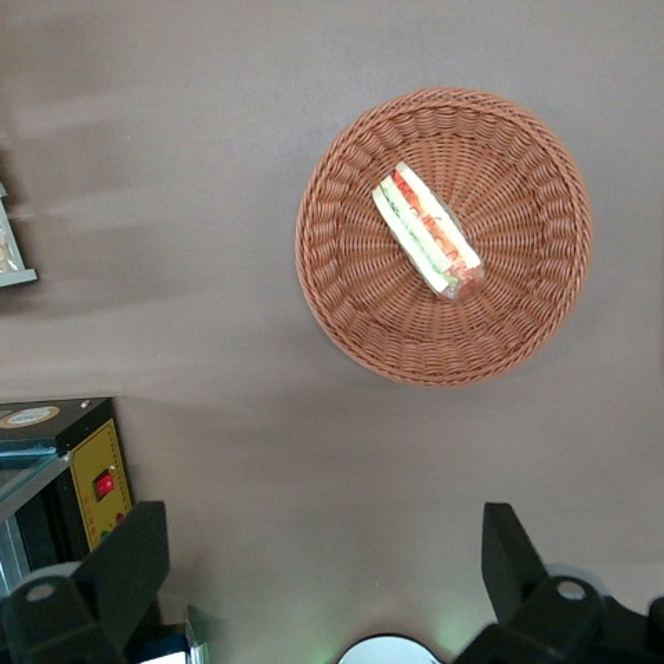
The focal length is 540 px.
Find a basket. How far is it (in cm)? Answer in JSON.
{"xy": [338, 262], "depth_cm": 58.1}
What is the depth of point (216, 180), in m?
0.579
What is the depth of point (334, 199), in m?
0.553
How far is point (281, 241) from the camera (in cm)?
59.2
